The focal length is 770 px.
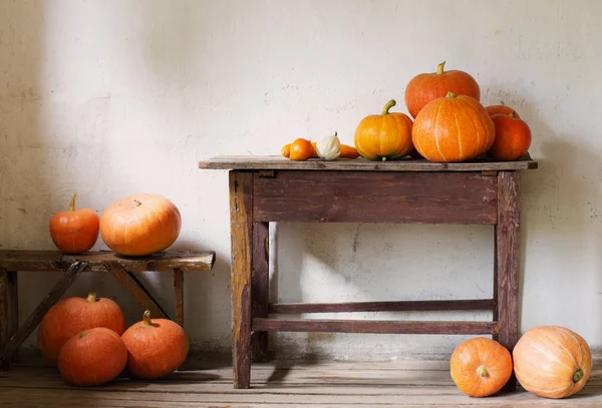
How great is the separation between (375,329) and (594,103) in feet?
5.72

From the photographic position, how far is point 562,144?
416cm

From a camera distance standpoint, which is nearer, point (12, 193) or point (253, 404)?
point (253, 404)

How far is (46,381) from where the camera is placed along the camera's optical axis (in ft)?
12.7

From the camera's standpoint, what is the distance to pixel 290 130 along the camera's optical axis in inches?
165

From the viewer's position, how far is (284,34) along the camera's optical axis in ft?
13.6

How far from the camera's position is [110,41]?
13.7ft

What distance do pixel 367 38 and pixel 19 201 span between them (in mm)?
2115

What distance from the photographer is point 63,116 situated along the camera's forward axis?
4.24m

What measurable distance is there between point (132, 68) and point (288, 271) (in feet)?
4.60

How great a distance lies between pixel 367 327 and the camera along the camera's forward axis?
362 cm

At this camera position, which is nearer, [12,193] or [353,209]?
[353,209]

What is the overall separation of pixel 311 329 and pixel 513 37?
74.2 inches

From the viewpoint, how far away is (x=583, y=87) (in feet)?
13.5

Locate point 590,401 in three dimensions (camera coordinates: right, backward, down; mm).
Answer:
(1337, -3559, 913)

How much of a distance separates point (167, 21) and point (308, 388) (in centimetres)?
208

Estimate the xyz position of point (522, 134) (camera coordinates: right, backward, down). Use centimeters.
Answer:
(102, -356, -32)

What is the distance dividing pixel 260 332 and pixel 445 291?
105 centimetres

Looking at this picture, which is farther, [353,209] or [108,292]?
[108,292]

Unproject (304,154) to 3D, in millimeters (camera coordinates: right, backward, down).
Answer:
(16, -3609, -230)

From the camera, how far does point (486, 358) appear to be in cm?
355
